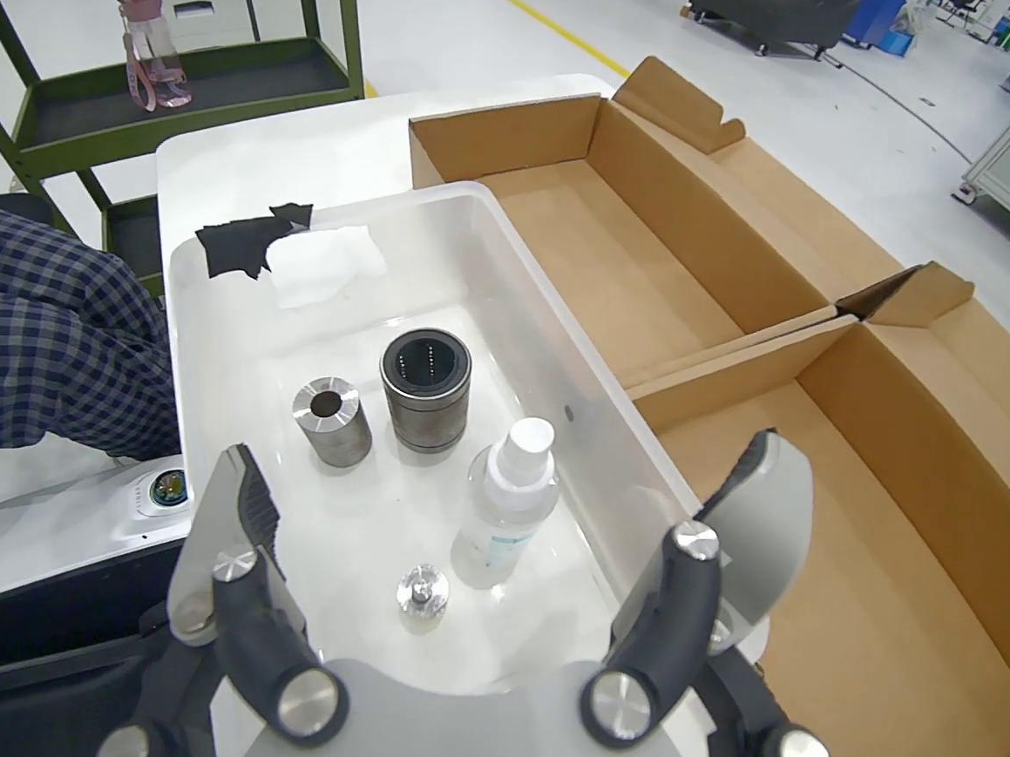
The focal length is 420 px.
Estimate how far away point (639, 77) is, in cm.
40.7
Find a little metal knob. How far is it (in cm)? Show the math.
Pixel: (422, 591)
Edges: (417, 617), (429, 564)
Size in the image = sqrt((429 - 417)^2 + (617 - 564)^2) = 54 px
Real size: about 2.8 cm
Depth = focal length * real size / size in the image = 420 * 2.8 / 54 = 21.8 cm
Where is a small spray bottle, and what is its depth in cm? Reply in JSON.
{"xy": [511, 497], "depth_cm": 15.9}
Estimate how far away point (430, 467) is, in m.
0.281
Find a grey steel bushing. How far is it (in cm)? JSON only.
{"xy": [332, 415], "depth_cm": 23.9}
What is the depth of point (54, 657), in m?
0.460
